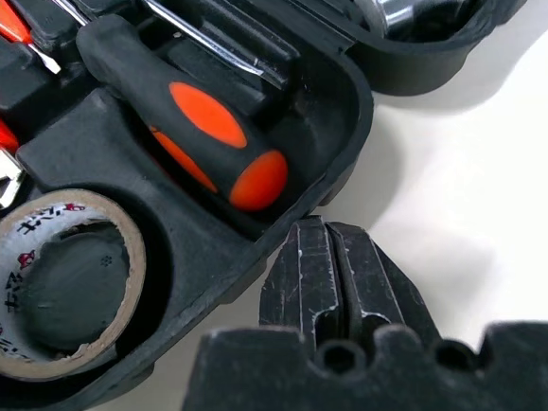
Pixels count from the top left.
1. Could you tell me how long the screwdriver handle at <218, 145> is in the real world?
9.4 cm
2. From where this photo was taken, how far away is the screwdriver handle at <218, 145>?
12.0 cm
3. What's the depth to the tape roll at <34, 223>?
12.8 cm
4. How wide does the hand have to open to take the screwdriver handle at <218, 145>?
2.2 cm
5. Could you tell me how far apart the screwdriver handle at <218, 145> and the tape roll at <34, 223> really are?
7.0 cm
